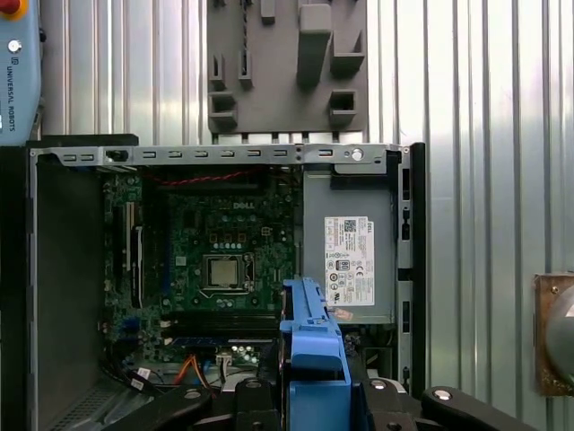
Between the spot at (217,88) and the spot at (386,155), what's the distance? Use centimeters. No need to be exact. The distance is about 26 centimeters.
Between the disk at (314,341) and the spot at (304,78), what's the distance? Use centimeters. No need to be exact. The distance is about 39 centimeters.
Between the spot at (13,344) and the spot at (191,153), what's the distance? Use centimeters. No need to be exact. The distance is about 22 centimeters.
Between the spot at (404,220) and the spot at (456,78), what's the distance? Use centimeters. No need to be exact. The distance is about 28 centimeters.
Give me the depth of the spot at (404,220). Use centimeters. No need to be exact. The camera is 30 centimeters from the spot at (404,220).
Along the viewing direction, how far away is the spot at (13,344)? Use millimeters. The camera is 298 millimeters from the spot at (13,344).
